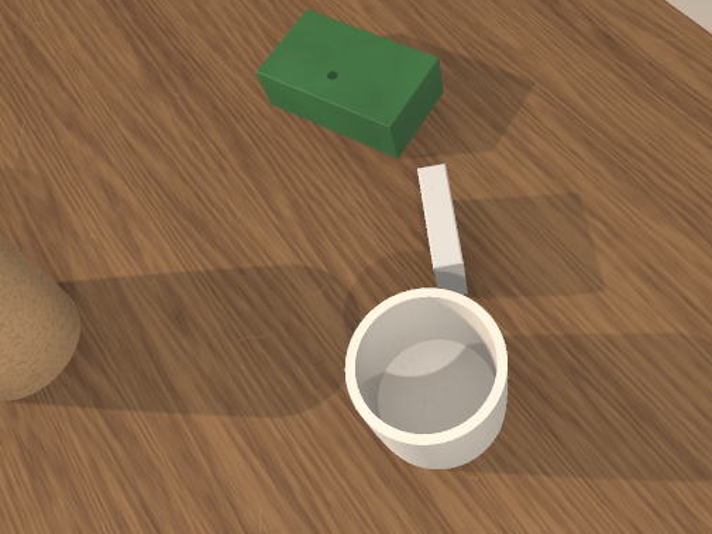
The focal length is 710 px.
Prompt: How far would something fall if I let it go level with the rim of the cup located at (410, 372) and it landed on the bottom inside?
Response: about 2 inches

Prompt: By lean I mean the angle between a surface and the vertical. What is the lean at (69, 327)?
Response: about 5 deg

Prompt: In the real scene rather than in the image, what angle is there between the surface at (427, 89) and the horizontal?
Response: about 89 deg

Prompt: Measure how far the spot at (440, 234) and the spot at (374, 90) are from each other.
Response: about 4 inches

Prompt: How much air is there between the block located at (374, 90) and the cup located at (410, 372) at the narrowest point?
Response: about 4 inches

